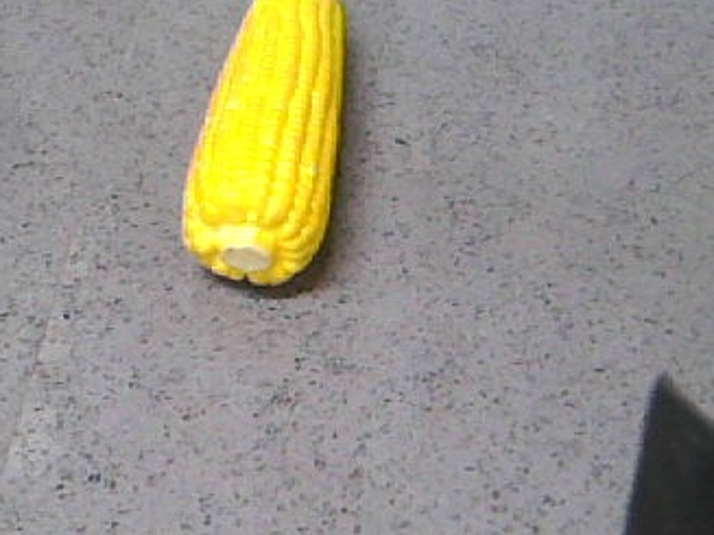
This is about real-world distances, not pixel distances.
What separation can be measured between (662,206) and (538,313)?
7.5 cm

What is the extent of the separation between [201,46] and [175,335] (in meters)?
0.166

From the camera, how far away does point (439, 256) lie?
396 mm

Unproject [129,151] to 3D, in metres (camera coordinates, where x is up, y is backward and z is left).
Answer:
(0.047, -0.429, 0.092)

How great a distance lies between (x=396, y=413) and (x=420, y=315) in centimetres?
4.2

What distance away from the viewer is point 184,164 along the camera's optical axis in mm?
425

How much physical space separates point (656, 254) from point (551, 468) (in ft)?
0.335

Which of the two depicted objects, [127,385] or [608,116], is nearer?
[127,385]

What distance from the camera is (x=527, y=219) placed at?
41.1cm

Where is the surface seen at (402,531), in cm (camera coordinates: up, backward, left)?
(-7.7, -32.2, -1.3)

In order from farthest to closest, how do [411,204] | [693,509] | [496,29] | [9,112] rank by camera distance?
[496,29], [9,112], [411,204], [693,509]

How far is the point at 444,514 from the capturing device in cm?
32.6

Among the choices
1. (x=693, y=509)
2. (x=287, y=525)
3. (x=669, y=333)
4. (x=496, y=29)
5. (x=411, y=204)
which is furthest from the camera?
(x=496, y=29)

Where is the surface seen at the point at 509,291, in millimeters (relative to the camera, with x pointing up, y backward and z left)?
(-8, -386, -53)

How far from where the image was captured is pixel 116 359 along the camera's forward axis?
0.359 metres

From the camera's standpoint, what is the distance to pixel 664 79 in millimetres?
470

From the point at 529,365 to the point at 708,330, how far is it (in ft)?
0.207

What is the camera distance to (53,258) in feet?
1.273

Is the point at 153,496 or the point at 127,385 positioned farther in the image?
the point at 127,385

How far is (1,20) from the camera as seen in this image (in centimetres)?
48.8

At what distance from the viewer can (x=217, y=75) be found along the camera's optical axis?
1.529 feet

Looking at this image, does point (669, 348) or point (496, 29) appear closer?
point (669, 348)

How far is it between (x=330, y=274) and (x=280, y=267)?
0.029 m
